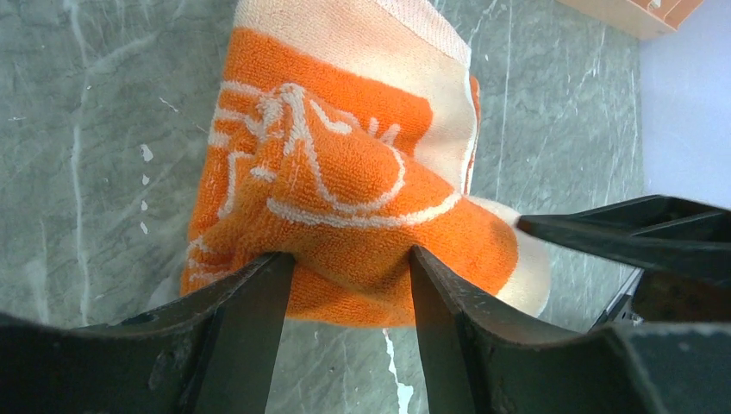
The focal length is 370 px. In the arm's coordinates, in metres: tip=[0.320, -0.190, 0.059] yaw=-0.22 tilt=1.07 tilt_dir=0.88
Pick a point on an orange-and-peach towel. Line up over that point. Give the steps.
Orange-and-peach towel: at (345, 172)
Going straight down, the gripper lands at: (349, 252)
Error right in the image ≈ -0.017 m
Error up in the image ≈ 0.029 m
Image right, in the arm's axes = (cos(yaw), sin(yaw)) = (cos(-0.22), sin(-0.22)) = (0.976, -0.218)
Image up, in the arm's axes = (-sin(yaw), cos(yaw)) = (0.218, 0.976)
Move = error right · image right + error up · image up = -0.017 · (0.976, -0.218) + 0.029 · (0.218, 0.976) = (-0.010, 0.032) m
Goal = tip + move = (0.320, -0.190) + (-0.010, 0.032) = (0.310, -0.158) m
Length of the move = √((-0.010)² + 0.032²) = 0.034 m
Already lined up (within 0.02 m)? 0.034 ≥ 0.02, so no
